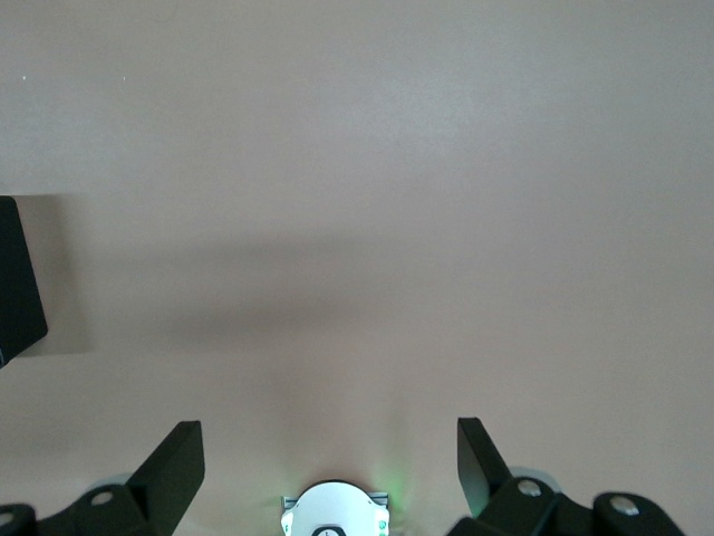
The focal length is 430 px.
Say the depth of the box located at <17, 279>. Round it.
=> The depth is 61 cm.
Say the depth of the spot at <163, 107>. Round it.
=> The depth is 61 cm.
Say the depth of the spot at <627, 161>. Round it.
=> The depth is 62 cm.
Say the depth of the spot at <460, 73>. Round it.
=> The depth is 59 cm.
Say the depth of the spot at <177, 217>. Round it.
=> The depth is 64 cm.
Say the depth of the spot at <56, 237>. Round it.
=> The depth is 65 cm.
